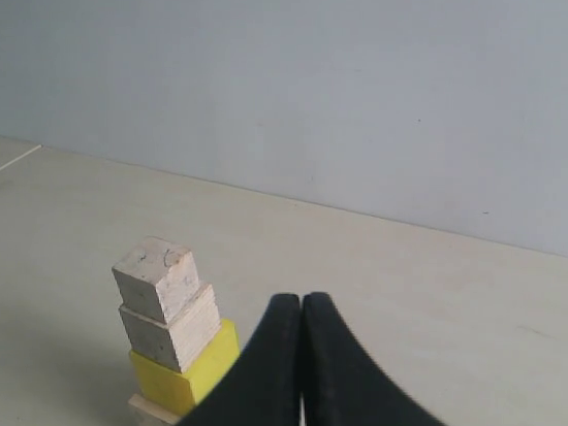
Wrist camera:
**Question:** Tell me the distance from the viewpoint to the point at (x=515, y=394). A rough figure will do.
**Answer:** Approximately 50 centimetres.

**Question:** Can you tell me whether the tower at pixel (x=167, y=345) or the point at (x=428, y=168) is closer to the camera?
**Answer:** The tower at pixel (x=167, y=345).

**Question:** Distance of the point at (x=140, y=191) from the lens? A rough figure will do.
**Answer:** Approximately 87 centimetres.

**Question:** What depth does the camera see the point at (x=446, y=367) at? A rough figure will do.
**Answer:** Approximately 53 centimetres.

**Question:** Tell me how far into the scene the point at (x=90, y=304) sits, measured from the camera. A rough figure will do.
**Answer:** Approximately 66 centimetres.

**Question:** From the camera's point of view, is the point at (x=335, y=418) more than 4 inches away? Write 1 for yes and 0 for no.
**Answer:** 0

